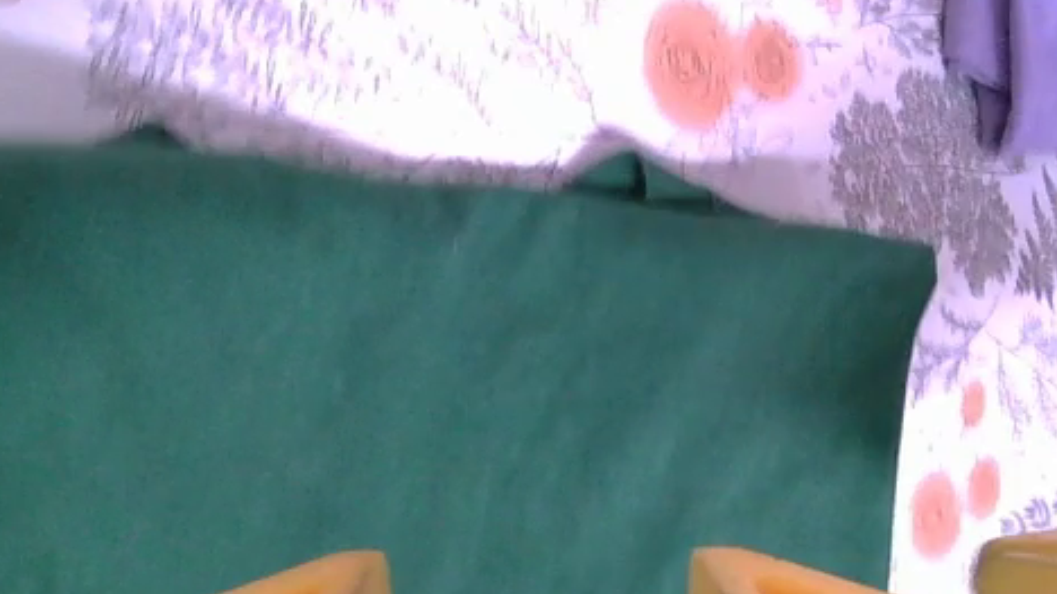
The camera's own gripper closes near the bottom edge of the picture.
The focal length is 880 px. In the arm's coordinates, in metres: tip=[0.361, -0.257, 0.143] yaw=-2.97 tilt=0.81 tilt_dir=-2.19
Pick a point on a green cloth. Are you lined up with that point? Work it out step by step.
Green cloth: pixel (123, 378)
Where the gripper would land if it went straight down: (220, 469)
Gap right in the picture ~ -0.021 m
Gap up in the picture ~ 0.021 m
Picture right, in the arm's axes = (cos(yaw), sin(yaw)) = (cos(-2.97), sin(-2.97)) = (-0.985, -0.171)
Picture up, in the arm's axes = (-sin(yaw), cos(yaw)) = (0.171, -0.985)
Move = gap right * picture right + gap up * picture up = -0.021 * (-0.985, -0.171) + 0.021 * (0.171, -0.985) = (0.024, -0.017) m
Goal = tip + move = (0.361, -0.257) + (0.024, -0.017) = (0.385, -0.274) m
Length of the move = sqrt(0.024**2 + (-0.017)**2) = 0.029 m
Lined up (within 0.02 m)? 0.029 >= 0.02, so no
